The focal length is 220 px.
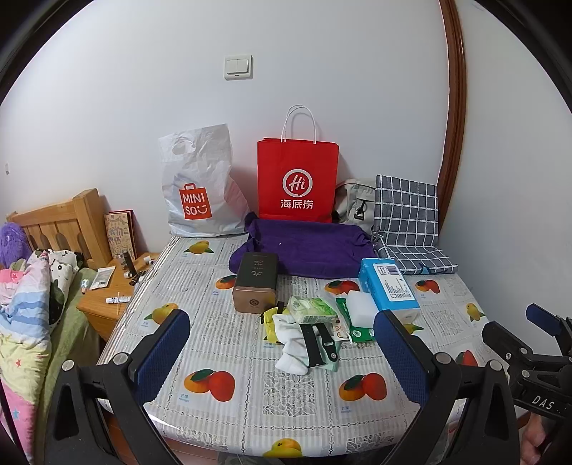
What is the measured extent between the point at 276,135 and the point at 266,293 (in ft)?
1.69

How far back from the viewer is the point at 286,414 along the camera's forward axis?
0.835 ft

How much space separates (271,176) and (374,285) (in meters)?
0.40

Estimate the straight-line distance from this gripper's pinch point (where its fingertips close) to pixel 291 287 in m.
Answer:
0.36

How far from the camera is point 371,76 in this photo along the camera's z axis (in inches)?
20.46

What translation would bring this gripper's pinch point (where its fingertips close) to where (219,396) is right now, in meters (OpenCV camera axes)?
(-0.096, 0.190, 0.140)

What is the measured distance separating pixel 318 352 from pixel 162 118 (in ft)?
2.69

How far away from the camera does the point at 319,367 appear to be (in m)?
0.33

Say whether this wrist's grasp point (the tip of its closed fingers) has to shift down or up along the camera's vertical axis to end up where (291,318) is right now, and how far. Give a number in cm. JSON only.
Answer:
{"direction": "down", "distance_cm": 8.5}

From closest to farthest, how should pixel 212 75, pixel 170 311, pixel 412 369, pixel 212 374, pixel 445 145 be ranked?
pixel 412 369 < pixel 212 374 < pixel 170 311 < pixel 212 75 < pixel 445 145

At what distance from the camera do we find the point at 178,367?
30.2cm

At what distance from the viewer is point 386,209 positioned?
582 mm

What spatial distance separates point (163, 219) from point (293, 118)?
2.031 feet

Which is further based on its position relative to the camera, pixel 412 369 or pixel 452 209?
pixel 452 209

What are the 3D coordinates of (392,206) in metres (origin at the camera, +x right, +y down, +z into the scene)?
(0.323, -0.124, 0.582)

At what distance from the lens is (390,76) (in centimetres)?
51.1

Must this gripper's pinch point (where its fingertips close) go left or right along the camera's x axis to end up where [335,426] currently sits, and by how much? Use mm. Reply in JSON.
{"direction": "right", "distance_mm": 77}

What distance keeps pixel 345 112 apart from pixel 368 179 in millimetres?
240

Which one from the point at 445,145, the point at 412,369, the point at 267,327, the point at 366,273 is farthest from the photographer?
the point at 445,145

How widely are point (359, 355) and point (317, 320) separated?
0.10 metres

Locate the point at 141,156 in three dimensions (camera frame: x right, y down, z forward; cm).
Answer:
(-53.0, -34.5, 64.7)

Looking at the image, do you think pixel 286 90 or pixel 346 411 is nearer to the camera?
pixel 346 411

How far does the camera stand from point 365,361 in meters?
0.33

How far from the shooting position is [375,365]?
0.32 metres

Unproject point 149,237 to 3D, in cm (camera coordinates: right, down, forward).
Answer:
(-57.9, -4.7, 83.3)

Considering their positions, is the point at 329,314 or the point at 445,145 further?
the point at 445,145

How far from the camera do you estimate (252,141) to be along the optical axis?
25.69 inches
